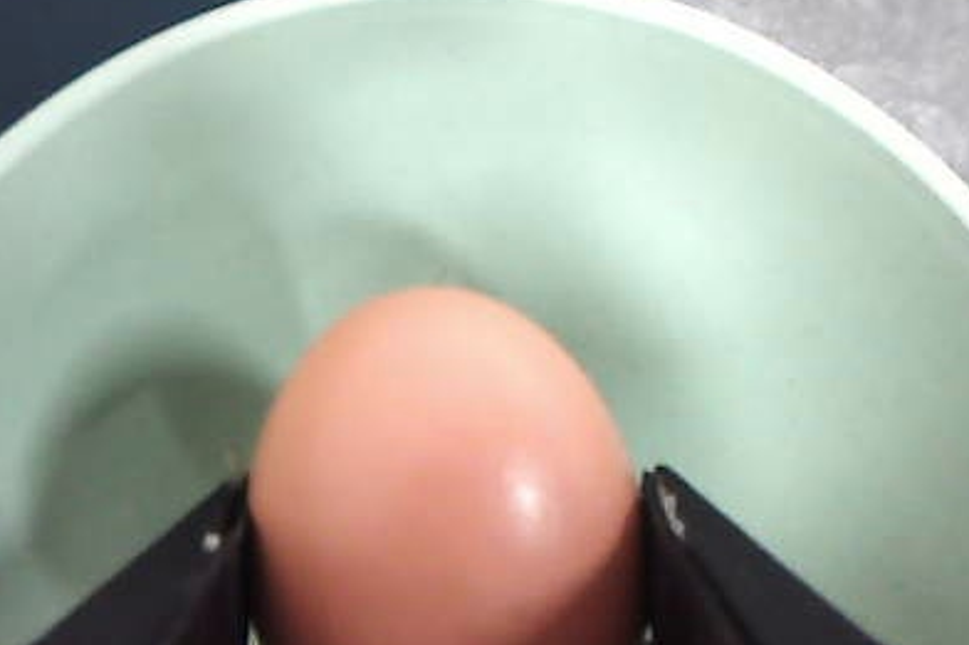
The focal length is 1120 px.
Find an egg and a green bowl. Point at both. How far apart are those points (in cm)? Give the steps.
Egg: pixel (446, 599), depth ≈ 10.5 cm
Green bowl: pixel (809, 327), depth ≈ 13.9 cm
Offset across the image ≈ 5.0 cm
Depth offset = 13.9 - 10.5 = 3.4 cm
Total distance = √(offset across the image² + depth offset²) = √(5.0² + 3.4²) = 6.0 cm
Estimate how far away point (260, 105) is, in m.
0.127
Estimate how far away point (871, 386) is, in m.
0.135
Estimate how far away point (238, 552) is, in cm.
11.0
